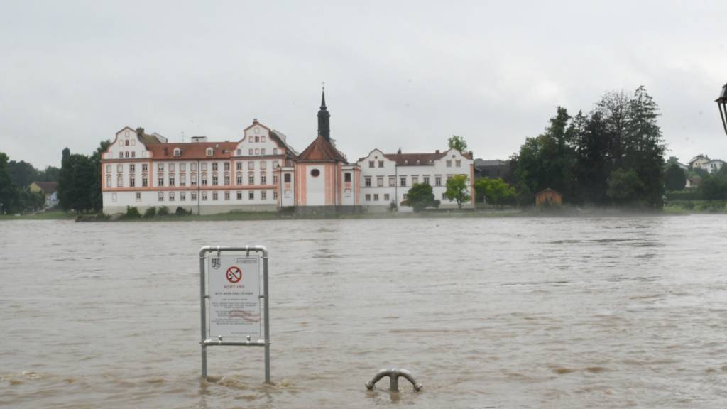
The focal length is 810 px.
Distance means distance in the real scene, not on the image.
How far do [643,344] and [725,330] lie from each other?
1.67 meters

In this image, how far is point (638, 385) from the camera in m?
8.04

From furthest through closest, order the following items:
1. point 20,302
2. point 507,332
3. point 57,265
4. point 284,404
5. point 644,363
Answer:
point 57,265
point 20,302
point 507,332
point 644,363
point 284,404

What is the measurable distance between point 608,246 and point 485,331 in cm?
2258

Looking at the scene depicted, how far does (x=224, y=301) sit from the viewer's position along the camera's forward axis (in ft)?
25.4

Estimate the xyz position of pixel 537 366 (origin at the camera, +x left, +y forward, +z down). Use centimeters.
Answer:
(-195, 905, 181)

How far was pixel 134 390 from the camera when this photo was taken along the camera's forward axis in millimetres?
8305

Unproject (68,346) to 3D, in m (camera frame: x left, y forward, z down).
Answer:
(4.02, 11.04, 1.93)

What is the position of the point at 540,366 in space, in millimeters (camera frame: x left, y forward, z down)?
(-1977, 9039, 1803)

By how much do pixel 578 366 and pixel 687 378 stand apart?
1153 mm

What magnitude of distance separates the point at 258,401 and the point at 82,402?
173cm

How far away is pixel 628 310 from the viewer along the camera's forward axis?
1331 centimetres

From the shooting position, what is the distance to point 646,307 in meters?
13.6

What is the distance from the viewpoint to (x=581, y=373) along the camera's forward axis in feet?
28.2

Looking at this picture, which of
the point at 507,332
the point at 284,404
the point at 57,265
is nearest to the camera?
the point at 284,404

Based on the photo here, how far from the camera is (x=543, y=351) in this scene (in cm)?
990

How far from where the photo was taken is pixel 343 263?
84.6 ft

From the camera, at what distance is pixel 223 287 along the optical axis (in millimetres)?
7688

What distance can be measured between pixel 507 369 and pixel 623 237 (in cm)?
3361

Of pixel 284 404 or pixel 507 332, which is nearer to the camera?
pixel 284 404

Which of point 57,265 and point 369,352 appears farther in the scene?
point 57,265

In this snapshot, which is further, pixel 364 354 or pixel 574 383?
pixel 364 354

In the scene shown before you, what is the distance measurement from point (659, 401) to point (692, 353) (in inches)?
96.2
